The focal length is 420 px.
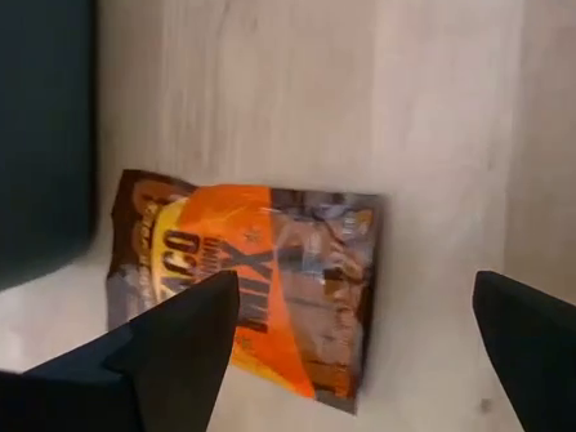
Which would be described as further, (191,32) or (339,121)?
(191,32)

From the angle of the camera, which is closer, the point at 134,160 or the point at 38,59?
the point at 38,59

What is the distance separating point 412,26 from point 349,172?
5.3 centimetres

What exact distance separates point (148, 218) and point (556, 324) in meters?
0.153

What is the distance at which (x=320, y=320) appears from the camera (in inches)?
5.59

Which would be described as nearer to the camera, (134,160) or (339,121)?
(339,121)

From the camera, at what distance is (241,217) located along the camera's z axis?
15.7 cm

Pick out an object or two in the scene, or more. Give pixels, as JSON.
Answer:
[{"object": "orange packet", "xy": [246, 289]}]

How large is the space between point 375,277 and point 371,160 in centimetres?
4.2

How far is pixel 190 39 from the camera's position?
6.99 inches

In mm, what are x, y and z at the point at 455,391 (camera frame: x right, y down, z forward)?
(58, 60, 138)

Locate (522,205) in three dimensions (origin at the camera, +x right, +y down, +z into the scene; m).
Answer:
(0.074, -0.003, 0.126)

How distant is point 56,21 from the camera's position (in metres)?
0.175

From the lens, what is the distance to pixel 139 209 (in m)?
0.184

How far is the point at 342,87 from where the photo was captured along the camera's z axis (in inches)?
5.91

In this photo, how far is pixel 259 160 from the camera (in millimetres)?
166

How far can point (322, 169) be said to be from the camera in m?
0.155

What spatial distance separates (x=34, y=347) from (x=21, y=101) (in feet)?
0.449
